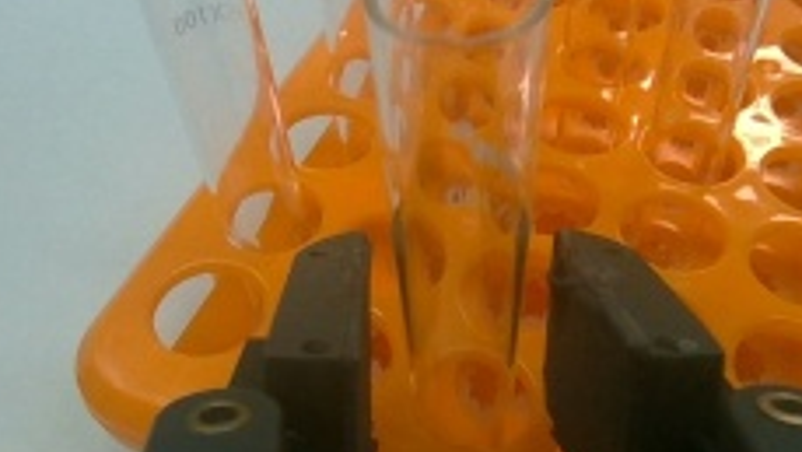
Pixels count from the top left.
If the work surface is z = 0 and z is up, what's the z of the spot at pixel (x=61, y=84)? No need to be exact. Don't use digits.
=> zero centimetres
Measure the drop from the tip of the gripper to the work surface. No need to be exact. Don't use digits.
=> five centimetres
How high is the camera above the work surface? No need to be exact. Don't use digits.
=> fifteen centimetres
